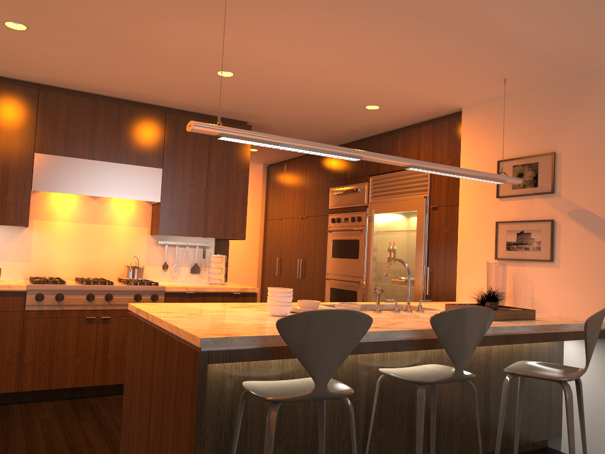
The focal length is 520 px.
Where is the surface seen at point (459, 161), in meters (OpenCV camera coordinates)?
(1.38, -0.57, 4.58)

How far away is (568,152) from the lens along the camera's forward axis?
12.0 feet

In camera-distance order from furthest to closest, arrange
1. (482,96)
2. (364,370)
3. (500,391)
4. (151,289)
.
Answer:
(151,289), (482,96), (500,391), (364,370)

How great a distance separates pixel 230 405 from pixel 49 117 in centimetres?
327

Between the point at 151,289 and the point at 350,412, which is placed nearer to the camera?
the point at 350,412

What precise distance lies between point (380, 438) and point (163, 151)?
10.9ft

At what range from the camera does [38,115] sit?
441cm

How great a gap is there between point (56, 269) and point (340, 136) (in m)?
3.19

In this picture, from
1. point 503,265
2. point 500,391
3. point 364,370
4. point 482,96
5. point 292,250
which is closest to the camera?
point 364,370

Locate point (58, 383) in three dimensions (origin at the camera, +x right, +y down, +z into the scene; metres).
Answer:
(-1.92, 1.23, 4.13)

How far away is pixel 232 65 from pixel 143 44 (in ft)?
2.08

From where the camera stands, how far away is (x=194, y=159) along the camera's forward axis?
200 inches

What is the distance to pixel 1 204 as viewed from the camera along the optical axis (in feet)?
14.0

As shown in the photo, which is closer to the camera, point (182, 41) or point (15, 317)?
point (182, 41)

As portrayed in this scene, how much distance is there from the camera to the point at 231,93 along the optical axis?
4.47 meters

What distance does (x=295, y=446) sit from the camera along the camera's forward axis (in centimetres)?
253

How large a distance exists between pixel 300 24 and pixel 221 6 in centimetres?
47

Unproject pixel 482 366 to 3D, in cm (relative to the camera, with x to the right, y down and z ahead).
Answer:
(110, 85, 319)

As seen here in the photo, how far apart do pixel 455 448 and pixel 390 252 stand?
2.48 meters

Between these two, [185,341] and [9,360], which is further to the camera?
[9,360]

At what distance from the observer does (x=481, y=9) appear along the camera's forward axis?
277cm

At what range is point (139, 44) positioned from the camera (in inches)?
137

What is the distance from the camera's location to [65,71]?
411cm
